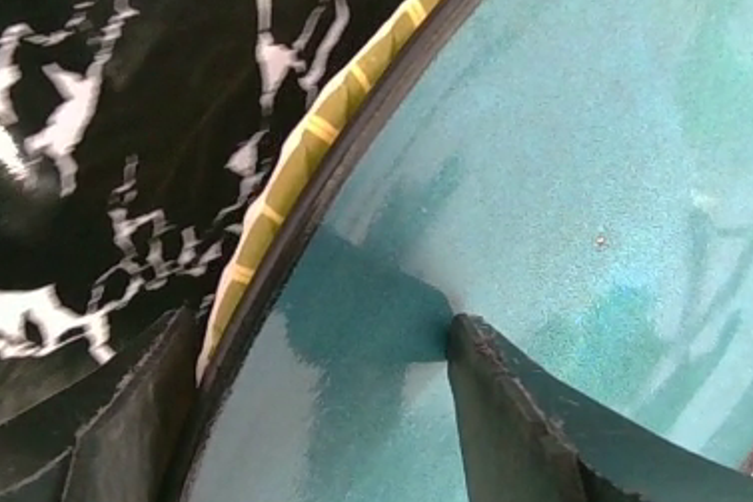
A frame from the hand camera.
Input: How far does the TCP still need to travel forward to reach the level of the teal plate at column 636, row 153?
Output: 2.3 cm
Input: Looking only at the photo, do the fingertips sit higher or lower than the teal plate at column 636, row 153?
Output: lower
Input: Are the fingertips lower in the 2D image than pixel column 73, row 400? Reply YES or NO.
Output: NO
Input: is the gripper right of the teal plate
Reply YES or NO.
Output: NO
